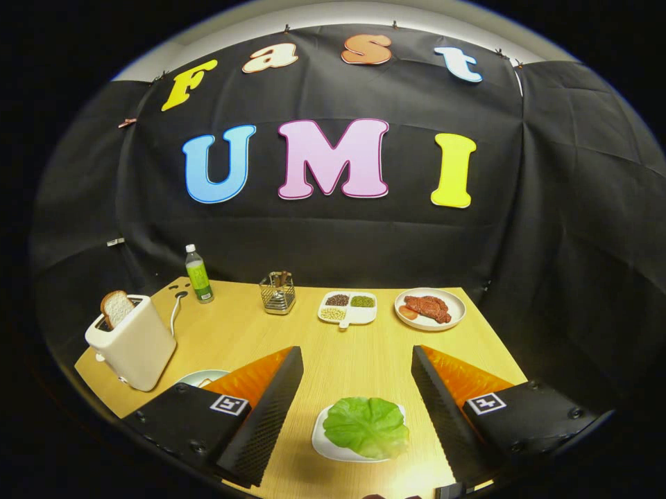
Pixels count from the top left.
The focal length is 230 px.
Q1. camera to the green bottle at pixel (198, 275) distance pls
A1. 64.2 centimeters.

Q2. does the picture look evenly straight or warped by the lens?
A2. warped, with a fisheye look

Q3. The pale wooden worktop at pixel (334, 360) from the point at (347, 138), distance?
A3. I'd say 71.7 centimeters.

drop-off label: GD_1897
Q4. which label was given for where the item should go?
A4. it's GD_1897

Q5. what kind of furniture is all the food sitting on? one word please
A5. table

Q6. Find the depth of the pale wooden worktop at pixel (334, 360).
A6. The pale wooden worktop at pixel (334, 360) sits about 42.8 centimeters away.

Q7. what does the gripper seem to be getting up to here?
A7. preparing or arranging food

